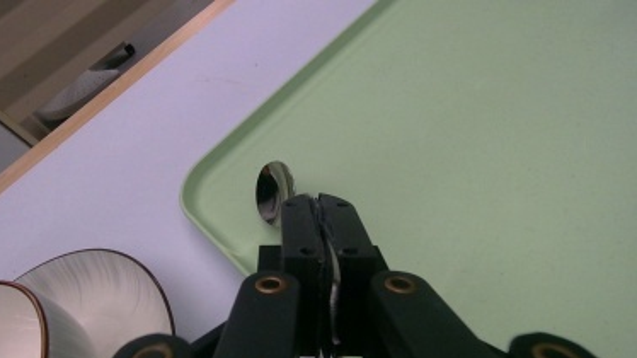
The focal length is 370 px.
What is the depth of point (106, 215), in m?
0.289
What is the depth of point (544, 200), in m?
0.173
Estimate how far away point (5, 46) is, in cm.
111.7
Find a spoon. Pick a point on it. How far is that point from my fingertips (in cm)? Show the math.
Where the fingertips would meet: pixel (307, 229), depth ≈ 11.4 cm
Spoon: pixel (273, 191), depth ≈ 20.2 cm
Forward = object depth - fingertip depth = 20.2 - 11.4 = 8.8 cm
Right of the fingertips ≈ -1.1 cm
Down from the fingertips ≈ -1.5 cm
Distance = √(forward² + right² + down²) = √(8.8² + (-1.1)² + (-1.5)²) = 9.0 cm
